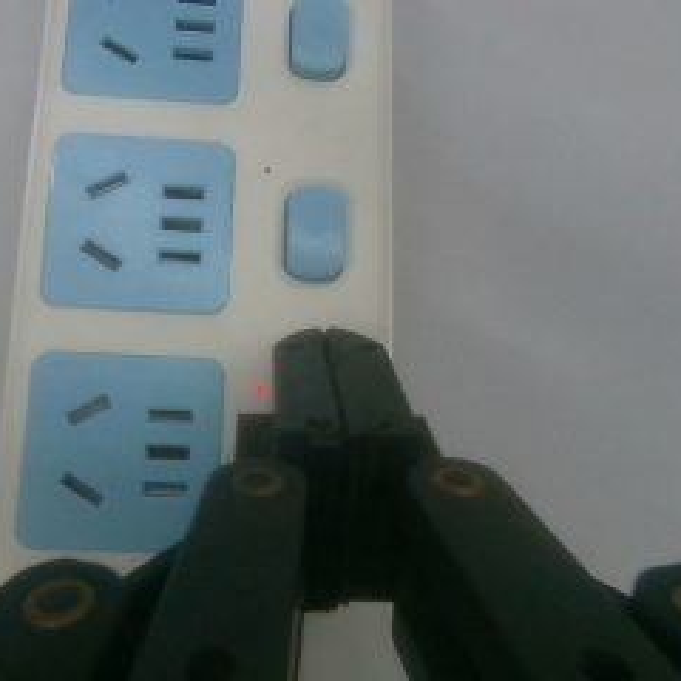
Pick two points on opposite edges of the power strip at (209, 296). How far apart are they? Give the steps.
Physical size ≈ 6.9 cm
Endpoints: (17, 278), (390, 314)
Apparent size = sqrt((390 - 17)^2 + (314 - 278)^2) = 375 px
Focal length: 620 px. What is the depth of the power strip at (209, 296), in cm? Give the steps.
Distance = focal length * physical size / apparent size = 620 * 6.9 / 375 = 11.4 cm
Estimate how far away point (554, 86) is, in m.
0.16
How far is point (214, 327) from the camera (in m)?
0.11
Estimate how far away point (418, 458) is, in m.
0.08
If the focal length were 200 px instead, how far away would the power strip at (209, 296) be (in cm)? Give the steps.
Distance = focal length * physical size / apparent size = 200 * 6.9 / 375 = 3.7 cm
